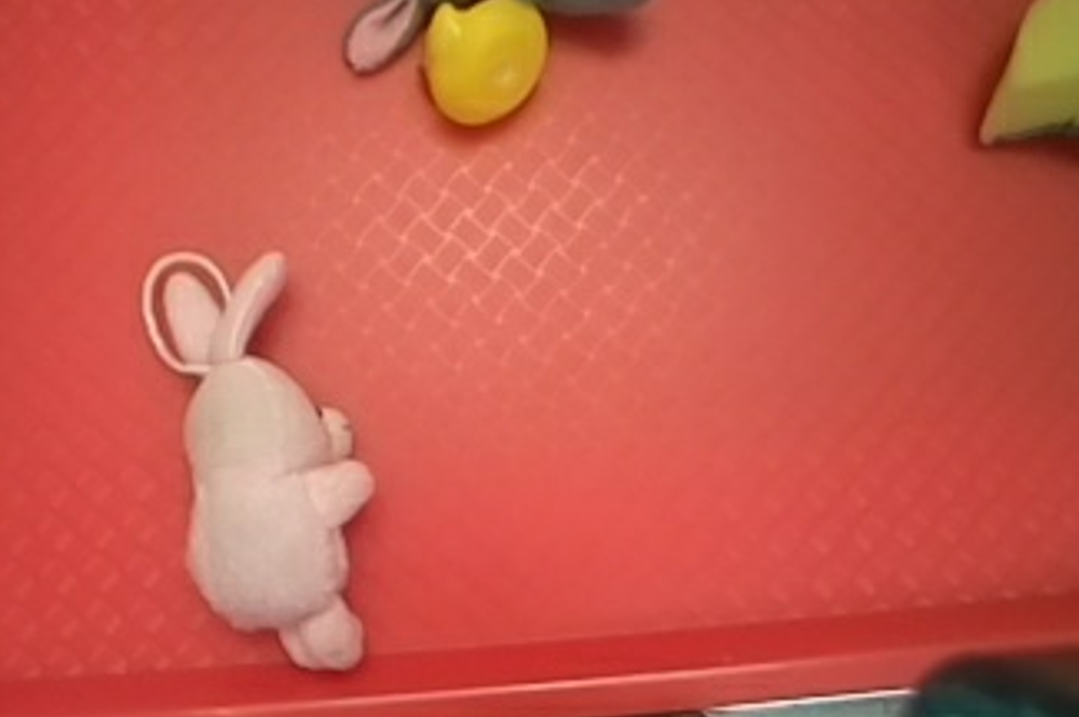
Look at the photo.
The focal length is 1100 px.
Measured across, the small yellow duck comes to 1.3 inches.
